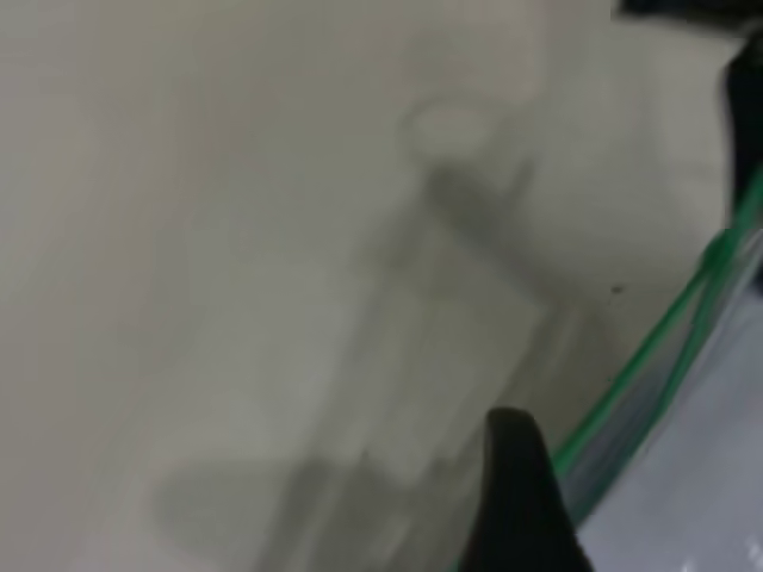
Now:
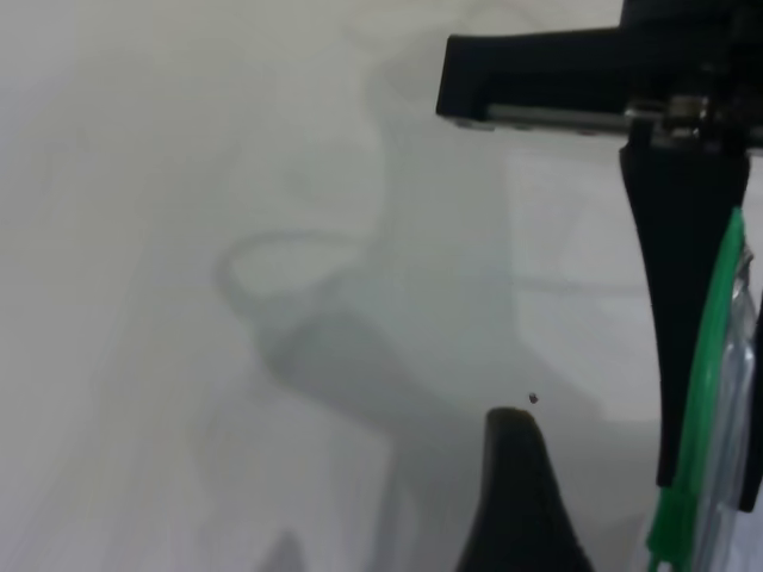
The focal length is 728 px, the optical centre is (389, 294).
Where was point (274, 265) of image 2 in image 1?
[403, 153]
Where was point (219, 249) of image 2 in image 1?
[357, 136]
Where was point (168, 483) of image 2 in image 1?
[308, 326]
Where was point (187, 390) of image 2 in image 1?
[325, 254]
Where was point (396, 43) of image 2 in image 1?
out of view
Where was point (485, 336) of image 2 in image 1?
[586, 231]
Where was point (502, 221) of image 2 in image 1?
[616, 124]
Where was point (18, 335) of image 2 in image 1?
[194, 197]
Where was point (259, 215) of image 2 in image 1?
[392, 106]
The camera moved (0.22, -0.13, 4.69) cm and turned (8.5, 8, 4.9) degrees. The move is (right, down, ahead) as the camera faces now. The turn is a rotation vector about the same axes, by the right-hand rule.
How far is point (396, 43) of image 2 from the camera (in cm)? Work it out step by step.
Match in image 1: out of view, so can't triangulate
Depth ~ 38.6 cm
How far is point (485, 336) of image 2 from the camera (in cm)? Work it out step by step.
Match in image 1: (586, 231)
Lens distortion: small
Corrected for the turn = (586, 231) rotated by (-8.5, -8, -4.9) degrees = (478, 328)
Shift in y = 328 - 336 = -8 px, too small to triangulate
Depth ~ 32.2 cm
